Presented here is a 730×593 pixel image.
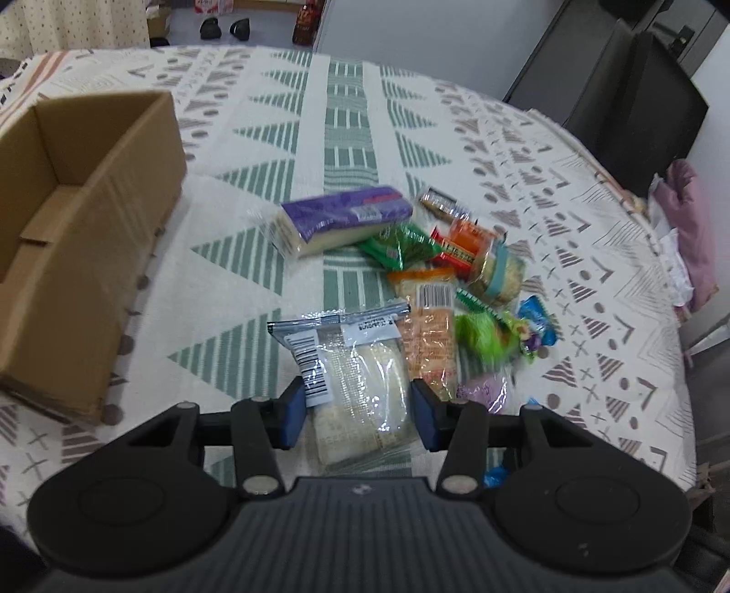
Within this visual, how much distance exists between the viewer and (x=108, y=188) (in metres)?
0.128

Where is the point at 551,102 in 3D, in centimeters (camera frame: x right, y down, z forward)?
(78.8, -82.9, 105.4)

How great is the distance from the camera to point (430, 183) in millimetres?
338

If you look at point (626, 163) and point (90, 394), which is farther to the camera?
point (626, 163)

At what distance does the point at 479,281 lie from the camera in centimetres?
25.9

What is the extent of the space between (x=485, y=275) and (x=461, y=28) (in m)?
1.448

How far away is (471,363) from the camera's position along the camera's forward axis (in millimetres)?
240

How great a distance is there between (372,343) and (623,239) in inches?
18.21

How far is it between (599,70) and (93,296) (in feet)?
2.844

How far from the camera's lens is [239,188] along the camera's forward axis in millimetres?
268

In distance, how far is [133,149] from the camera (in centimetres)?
14.3

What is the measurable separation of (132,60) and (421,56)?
127.2 centimetres

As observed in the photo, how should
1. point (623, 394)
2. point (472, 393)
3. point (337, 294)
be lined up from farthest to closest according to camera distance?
point (623, 394) → point (337, 294) → point (472, 393)

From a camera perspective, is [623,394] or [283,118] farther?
[283,118]

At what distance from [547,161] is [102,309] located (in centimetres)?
58.3

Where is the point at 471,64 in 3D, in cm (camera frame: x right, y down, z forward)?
(50.9, -110.0, 121.5)

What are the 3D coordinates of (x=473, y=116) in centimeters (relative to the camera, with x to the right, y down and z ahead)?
(17.8, -29.7, 45.7)

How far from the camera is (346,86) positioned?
41.3 centimetres

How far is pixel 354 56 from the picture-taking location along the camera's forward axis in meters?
1.210

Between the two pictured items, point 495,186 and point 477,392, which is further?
point 495,186

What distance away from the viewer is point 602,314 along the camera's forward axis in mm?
316

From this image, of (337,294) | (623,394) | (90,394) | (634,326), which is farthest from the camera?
(634,326)

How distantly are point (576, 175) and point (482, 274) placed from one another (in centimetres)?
38.2
